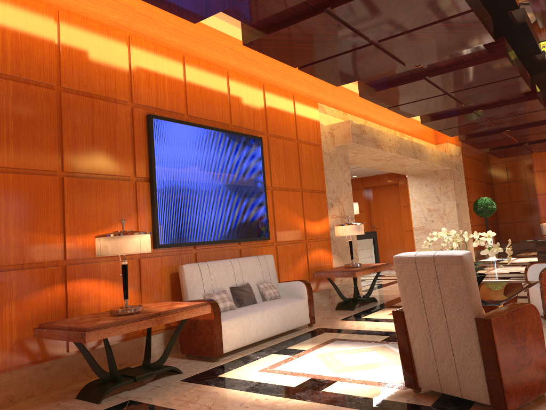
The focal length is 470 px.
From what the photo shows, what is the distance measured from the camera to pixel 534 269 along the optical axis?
5.66 m

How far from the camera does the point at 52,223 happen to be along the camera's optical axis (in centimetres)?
415

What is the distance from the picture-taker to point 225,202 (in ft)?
19.5

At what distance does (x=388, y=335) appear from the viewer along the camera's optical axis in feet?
16.8

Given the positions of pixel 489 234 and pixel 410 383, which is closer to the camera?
pixel 410 383

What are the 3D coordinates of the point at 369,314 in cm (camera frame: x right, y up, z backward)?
(134, -177, -655)

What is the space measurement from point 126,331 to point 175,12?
2.84m

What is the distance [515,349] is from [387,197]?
541 inches

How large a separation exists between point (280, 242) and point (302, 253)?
56cm

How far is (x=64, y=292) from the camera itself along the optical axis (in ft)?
13.7

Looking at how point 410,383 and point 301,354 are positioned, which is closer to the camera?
point 410,383

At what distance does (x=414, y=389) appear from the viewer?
10.5 ft

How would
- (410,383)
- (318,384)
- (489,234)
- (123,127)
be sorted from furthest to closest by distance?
(123,127) → (489,234) → (318,384) → (410,383)

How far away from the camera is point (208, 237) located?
5.60m

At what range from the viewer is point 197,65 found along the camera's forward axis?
5.93 meters

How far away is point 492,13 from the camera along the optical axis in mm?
6934

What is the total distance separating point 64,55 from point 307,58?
2.75m

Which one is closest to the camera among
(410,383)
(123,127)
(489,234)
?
(410,383)

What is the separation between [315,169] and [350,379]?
4.63 meters

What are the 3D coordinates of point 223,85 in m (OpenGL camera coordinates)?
(-0.66, 1.33, -6.28)

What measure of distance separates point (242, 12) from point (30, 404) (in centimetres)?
391

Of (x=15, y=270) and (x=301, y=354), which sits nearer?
(x=15, y=270)

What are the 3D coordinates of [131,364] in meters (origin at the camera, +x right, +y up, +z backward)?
(-1.39, -1.76, -4.65)
